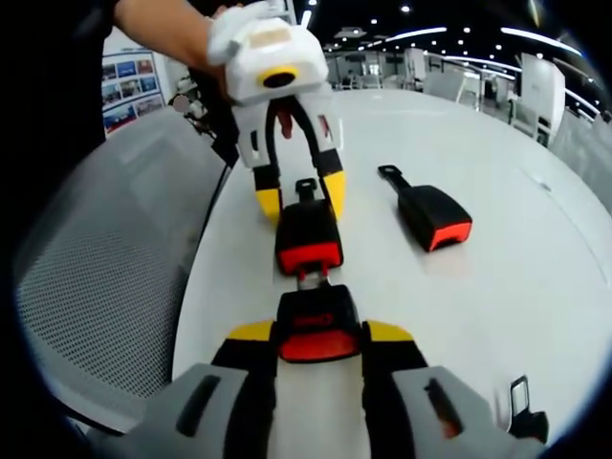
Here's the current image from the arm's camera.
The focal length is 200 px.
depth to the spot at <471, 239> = 154mm.
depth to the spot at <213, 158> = 331mm.
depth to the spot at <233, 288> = 162mm.
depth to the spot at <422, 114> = 518mm.
